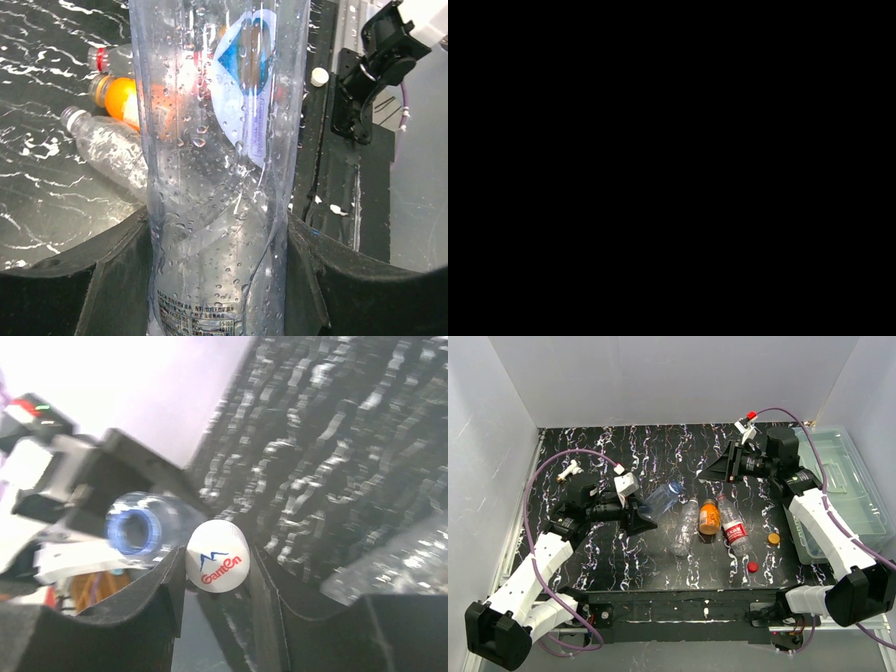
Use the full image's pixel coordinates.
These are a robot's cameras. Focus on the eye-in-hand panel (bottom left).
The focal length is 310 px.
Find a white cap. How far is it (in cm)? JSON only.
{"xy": [217, 555], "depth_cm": 13.5}
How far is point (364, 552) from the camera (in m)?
0.40
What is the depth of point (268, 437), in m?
0.59
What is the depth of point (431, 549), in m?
0.34
